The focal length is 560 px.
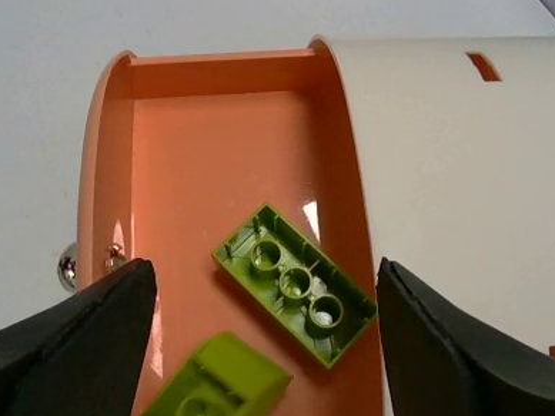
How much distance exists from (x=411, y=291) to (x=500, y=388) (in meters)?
0.051

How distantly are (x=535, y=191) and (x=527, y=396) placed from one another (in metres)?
0.133

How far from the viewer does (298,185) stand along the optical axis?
257mm

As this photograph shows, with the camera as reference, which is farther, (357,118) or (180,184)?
(180,184)

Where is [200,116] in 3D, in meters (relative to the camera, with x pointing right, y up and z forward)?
(-0.036, 0.044, 0.266)

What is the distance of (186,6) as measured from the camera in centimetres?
51.5

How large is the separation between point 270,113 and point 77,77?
0.279 m

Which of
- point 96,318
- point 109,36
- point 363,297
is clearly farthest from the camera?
point 109,36

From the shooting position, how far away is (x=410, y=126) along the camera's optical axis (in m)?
0.186

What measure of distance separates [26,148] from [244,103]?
0.264 m

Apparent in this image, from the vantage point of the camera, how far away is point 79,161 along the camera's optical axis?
45.3 cm

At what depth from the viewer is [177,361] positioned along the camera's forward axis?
227mm

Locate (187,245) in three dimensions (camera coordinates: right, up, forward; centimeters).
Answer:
(-3.9, -1.7, 24.5)

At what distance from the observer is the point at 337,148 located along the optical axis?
26.3 cm

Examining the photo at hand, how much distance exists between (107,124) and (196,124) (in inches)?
2.50

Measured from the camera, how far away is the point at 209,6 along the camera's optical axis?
51.6 centimetres

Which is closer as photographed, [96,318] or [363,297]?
[96,318]

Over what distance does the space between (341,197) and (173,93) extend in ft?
0.306

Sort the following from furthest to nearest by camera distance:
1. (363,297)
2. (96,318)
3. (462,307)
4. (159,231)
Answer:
(159,231) → (363,297) → (462,307) → (96,318)

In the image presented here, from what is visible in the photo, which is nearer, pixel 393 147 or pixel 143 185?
pixel 393 147

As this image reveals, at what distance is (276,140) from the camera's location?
26.4 centimetres

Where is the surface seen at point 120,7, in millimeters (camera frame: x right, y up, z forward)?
(-143, 183, 511)

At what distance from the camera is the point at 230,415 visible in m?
0.200
